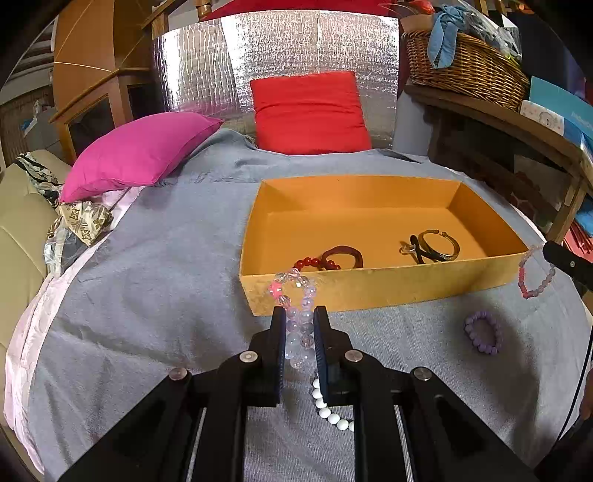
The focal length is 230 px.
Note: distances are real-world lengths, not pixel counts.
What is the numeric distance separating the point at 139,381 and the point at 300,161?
562 millimetres

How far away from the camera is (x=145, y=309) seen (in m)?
0.238

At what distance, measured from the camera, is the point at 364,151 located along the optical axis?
0.643m

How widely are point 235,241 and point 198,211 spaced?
0.447 feet

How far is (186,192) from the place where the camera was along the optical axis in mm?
445

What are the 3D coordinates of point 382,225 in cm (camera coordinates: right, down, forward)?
(13.2, -4.5, 33.1)

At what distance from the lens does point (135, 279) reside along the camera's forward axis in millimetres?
279

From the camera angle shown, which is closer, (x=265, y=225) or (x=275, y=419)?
(x=275, y=419)

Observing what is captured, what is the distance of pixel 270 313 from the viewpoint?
0.739ft

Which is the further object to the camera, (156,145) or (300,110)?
(300,110)

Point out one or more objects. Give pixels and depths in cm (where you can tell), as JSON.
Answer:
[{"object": "dark band", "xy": [342, 255]}, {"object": "red bead bracelet", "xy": [309, 262]}, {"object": "red cushion", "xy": [309, 111], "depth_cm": 68.1}, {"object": "wicker basket", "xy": [467, 70]}, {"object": "orange box", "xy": [370, 289], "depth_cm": 20.3}, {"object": "purple bracelet", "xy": [481, 332]}]

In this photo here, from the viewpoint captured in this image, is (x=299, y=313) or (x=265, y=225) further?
(x=265, y=225)

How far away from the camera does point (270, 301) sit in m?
0.210

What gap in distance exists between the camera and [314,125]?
0.680 m

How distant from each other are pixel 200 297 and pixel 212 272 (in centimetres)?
4.1

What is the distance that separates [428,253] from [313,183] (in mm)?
197

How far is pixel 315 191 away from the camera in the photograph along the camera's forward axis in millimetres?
348

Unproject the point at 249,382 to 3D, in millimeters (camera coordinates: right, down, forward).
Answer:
(-15, 43, 66)
